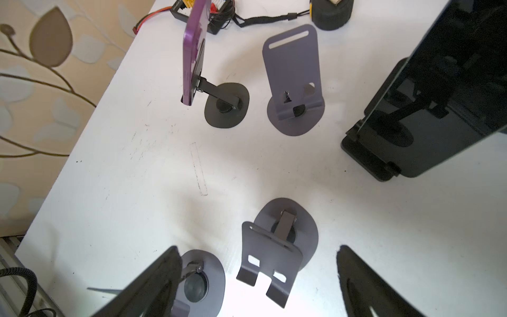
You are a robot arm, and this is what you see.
If the tape measure at (330, 12) were pushed straight away from the magenta phone at (196, 29), which way would it move from the camera's view, left or right? Answer: right
Swinging the camera to the right, is the tape measure at (330, 12) lost from view earlier or later than the middle of the current shot? Answer: later
